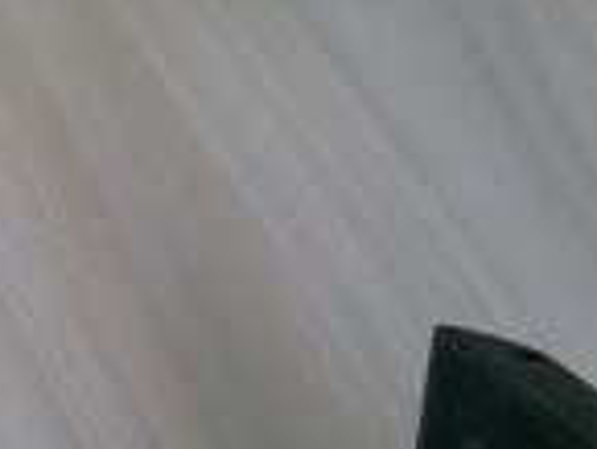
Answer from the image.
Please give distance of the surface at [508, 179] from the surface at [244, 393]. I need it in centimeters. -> That's roughly 7.3 centimeters.
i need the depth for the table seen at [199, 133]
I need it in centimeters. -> 20.3 centimeters or so.
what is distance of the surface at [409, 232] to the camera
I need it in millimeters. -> Depth: 206 millimeters.
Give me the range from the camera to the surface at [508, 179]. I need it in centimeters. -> 21.1 centimeters, roughly.
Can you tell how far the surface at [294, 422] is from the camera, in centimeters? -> 19.4 centimeters.
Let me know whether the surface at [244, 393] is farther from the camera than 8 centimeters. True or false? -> true
